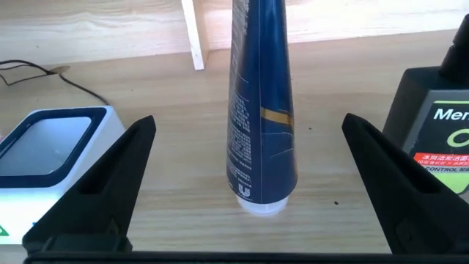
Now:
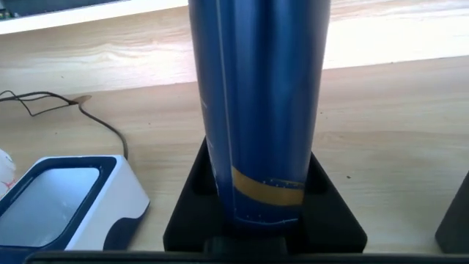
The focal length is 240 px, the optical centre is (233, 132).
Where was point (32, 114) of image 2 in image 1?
[8, 83]
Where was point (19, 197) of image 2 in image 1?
[17, 141]
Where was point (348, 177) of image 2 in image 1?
[310, 128]
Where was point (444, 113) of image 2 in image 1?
[394, 78]
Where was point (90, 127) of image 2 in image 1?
[72, 94]
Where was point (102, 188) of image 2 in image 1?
[95, 130]
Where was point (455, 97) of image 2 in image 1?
[404, 66]
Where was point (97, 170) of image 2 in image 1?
[88, 118]
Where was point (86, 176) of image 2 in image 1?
[78, 123]
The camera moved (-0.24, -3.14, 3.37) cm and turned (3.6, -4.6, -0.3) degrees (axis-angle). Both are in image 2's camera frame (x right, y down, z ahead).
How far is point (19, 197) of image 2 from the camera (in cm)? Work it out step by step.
Match in image 1: (17, 141)
Lens distortion: small
Without the rotation = (17, 141) rotated by (-3.6, 4.6, 0.3) degrees = (49, 154)
Shift in y = 154 - 197 = -43 px
Pixels from centre = 154 - 132 = 22 px
Depth = (focal length * move down - pixels from centre * move ahead) / shift = (240 * (-3.14) - 22 * 3.37) / (-43) = (-753.6 - 74.14) / (-43) = -827.74 / (-43) = 19.2 cm
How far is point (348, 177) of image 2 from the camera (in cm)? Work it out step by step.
Match in image 1: (310, 128)
Lens distortion: small
Without the rotation = (310, 128) rotated by (-3.6, 4.6, 0.3) degrees = (332, 144)
Shift in y = 144 - 177 = -33 px
Pixels from centre = 144 - 132 = 12 px
Depth = (focal length * move down - pixels from centre * move ahead) / shift = (240 * (-3.14) - 12 * 3.37) / (-33) = (-753.6 - 40.44) / (-33) = -794.04 / (-33) = 24.1 cm
